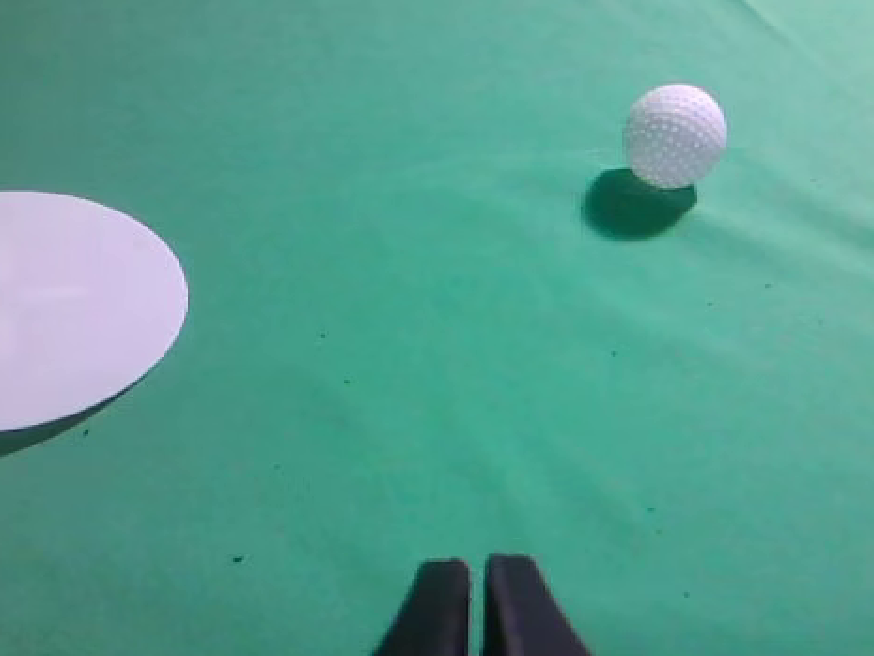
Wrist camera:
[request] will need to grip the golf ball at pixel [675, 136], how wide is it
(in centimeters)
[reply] 3.8 cm
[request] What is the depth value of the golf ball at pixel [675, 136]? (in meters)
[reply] 0.348 m
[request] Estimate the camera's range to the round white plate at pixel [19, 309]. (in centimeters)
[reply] 31.2 cm
